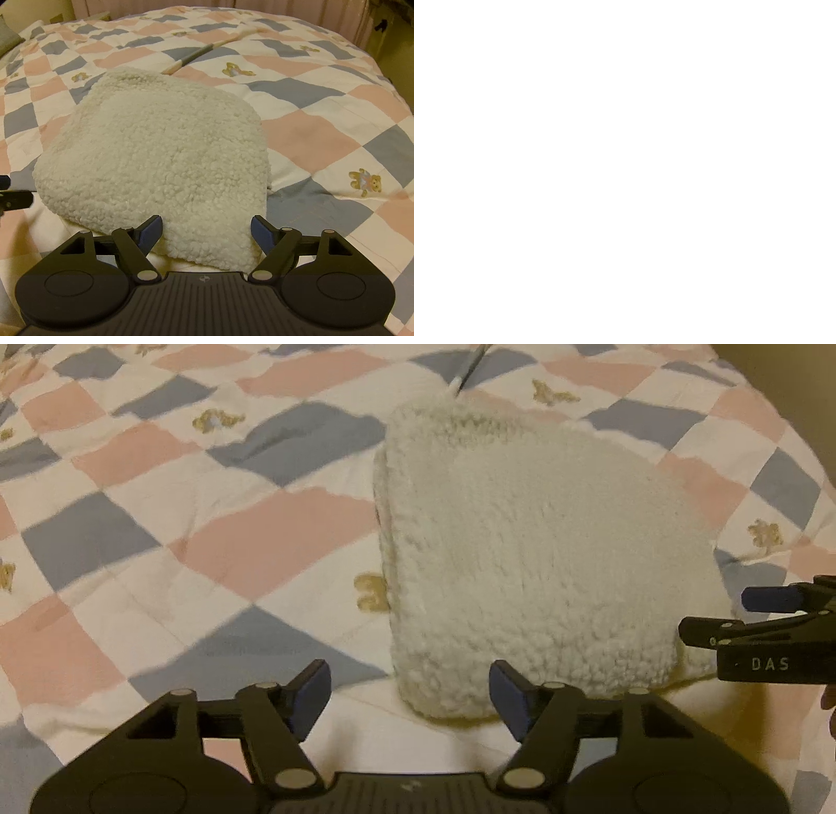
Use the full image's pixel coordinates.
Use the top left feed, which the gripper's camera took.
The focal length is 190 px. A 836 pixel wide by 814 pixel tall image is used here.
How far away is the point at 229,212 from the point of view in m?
0.180

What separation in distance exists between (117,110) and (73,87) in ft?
1.135

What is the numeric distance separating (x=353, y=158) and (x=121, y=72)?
0.411m

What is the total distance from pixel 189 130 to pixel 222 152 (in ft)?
0.148

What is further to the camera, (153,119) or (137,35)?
(137,35)

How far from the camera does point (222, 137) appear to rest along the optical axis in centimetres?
21.7

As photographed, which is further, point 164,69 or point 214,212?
point 164,69

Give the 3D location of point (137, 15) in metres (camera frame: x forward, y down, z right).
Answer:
(0.699, -0.832, -0.358)

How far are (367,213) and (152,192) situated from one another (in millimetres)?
303

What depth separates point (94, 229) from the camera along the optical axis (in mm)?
163

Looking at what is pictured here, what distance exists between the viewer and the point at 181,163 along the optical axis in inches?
7.54

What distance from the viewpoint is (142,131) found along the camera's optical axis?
0.206 metres

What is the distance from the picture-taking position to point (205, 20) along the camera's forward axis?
58.0cm

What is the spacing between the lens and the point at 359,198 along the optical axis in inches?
9.25

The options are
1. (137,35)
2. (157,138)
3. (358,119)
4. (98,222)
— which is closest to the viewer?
(98,222)

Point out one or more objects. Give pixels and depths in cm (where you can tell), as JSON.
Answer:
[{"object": "grey cushion", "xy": [8, 38]}, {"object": "thin stick", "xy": [207, 50], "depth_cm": 43.4}]

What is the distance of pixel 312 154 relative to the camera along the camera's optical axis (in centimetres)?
27.2

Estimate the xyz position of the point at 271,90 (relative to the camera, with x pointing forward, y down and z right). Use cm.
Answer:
(34.4, -16.8, 12.9)
